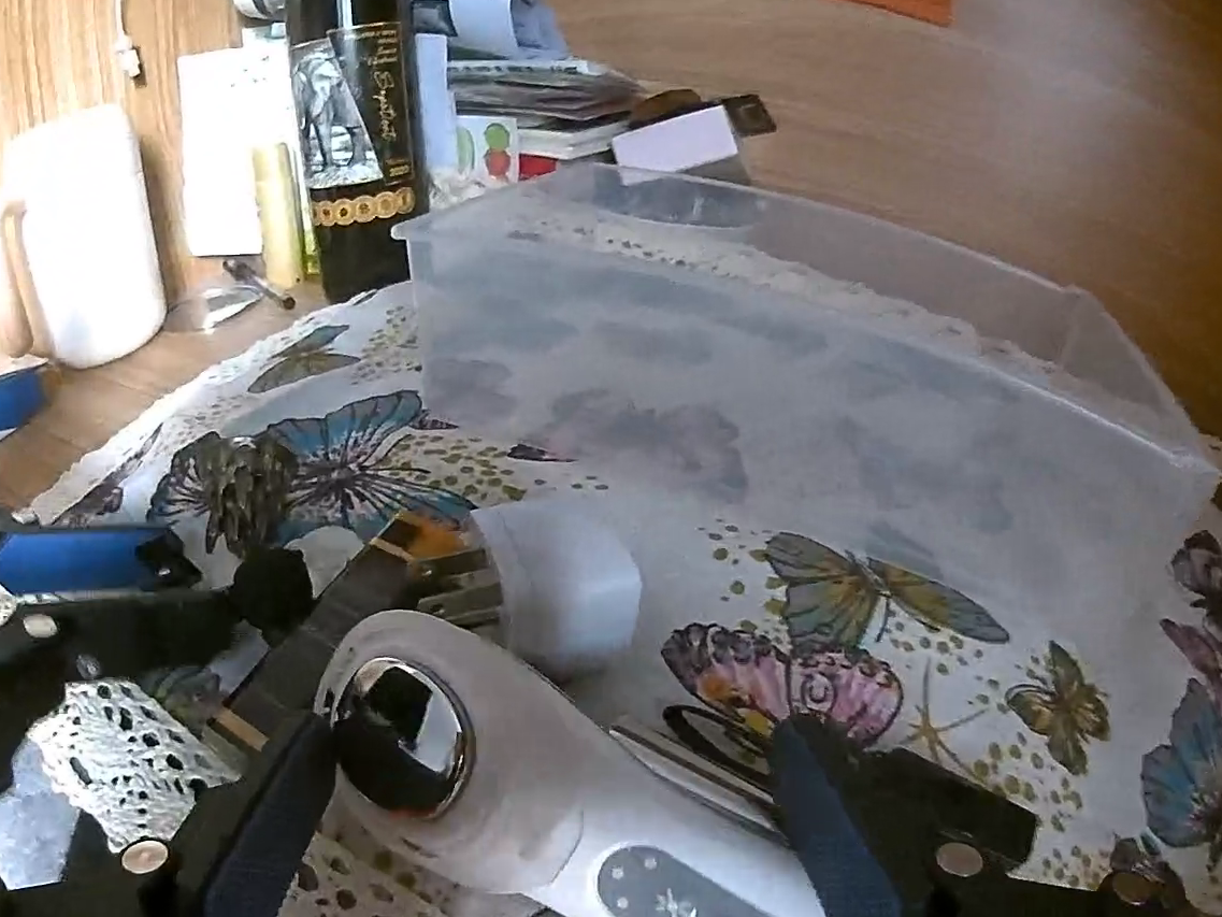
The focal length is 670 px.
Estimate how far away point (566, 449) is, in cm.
22.1
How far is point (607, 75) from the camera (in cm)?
29.5
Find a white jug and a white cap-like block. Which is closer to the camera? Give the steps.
White jug: pixel (73, 229), depth ~ 25.7 cm
White cap-like block: pixel (569, 595), depth ~ 13.4 cm
Comparison: 13.4 < 25.7
Closer to the camera: white cap-like block
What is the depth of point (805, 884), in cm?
8.9
